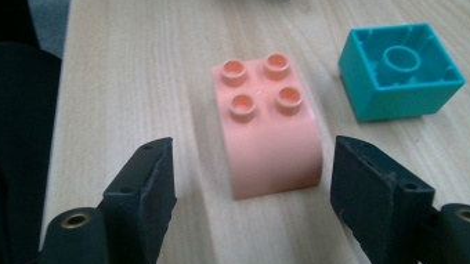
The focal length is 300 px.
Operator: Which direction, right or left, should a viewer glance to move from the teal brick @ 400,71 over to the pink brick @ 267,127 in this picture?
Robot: left
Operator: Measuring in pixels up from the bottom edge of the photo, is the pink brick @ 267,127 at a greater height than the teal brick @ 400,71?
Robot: no
